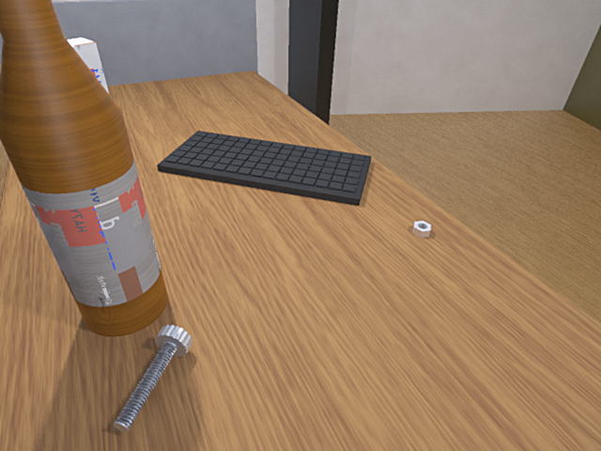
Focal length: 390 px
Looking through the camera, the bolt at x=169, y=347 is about 31.8 cm away.
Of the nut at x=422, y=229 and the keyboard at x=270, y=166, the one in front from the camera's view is the nut.
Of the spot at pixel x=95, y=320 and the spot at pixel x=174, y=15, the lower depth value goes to the spot at pixel x=95, y=320.
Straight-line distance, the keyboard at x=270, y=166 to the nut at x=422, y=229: 23.3 cm.
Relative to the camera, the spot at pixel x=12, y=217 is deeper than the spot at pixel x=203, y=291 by 8.8 cm.
